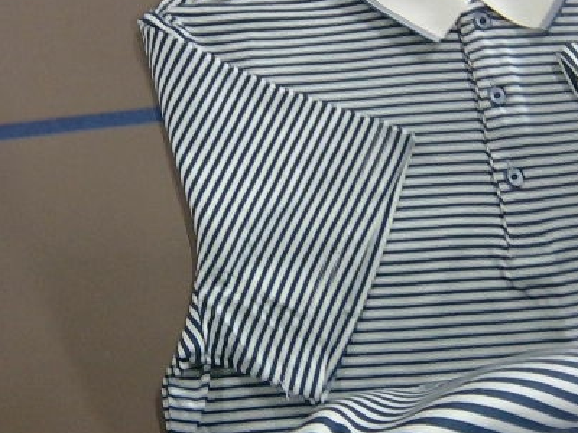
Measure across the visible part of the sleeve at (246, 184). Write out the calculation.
Actual size: about 17.5 cm
Opposite edges: (191, 364), (277, 85)
Size in the image = sqrt((277 - 191)^2 + (364 - 85)^2) = 292 px
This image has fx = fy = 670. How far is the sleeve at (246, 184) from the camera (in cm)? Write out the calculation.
Distance from the camera = focal length * actual size / size in the image = 670 * 17.5 / 292 = 40.2 cm
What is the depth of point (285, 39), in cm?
42.5
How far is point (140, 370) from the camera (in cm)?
38.5
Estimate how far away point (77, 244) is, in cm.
39.9
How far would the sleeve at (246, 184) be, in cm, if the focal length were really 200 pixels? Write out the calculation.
Distance from the camera = focal length * actual size / size in the image = 200 * 17.5 / 292 = 12.0 cm
